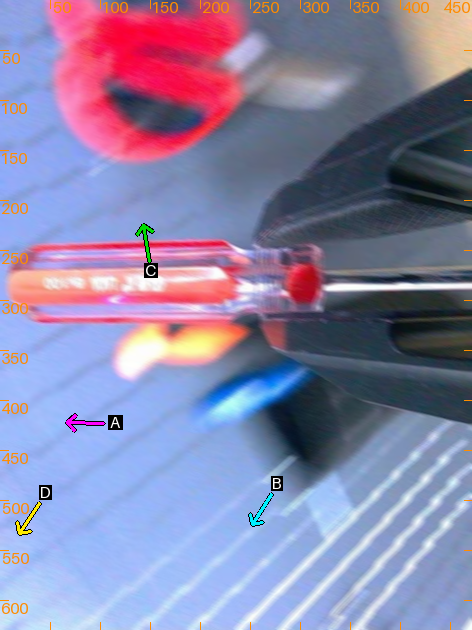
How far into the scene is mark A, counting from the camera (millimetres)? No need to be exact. around 225 millimetres
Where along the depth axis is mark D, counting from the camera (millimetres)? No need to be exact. around 214 millimetres
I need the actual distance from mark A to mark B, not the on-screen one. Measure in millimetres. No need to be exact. around 133 millimetres
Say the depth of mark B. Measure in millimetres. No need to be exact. around 250 millimetres
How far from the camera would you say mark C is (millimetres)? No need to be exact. around 225 millimetres
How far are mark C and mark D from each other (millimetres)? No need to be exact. around 187 millimetres
